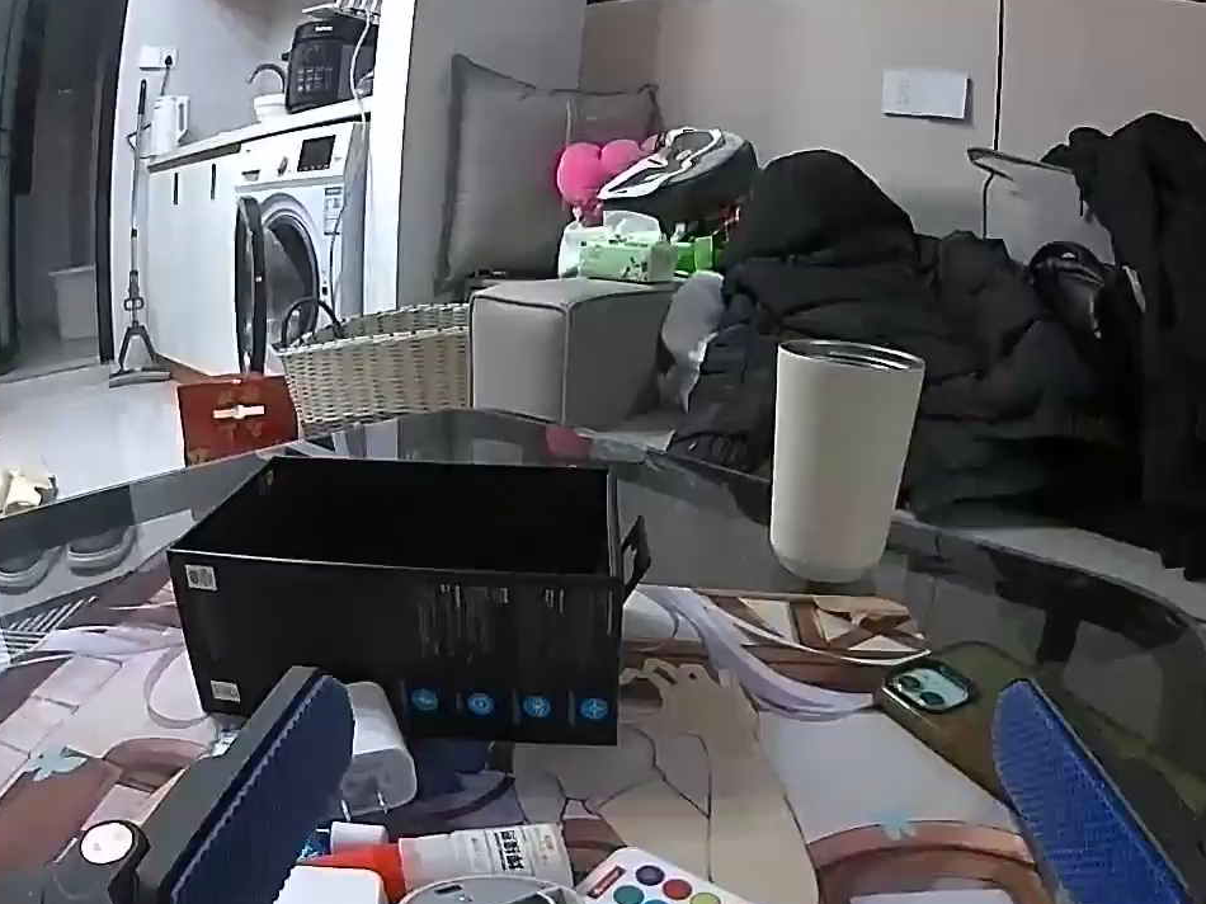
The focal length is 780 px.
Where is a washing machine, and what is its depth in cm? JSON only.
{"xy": [302, 213], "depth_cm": 163.2}
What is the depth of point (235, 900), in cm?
6.4
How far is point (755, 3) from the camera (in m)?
1.529
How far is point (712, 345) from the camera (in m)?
1.089
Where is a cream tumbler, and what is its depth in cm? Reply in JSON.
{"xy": [844, 398], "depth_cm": 41.2}
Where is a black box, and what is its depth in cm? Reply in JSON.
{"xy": [471, 592], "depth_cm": 26.7}
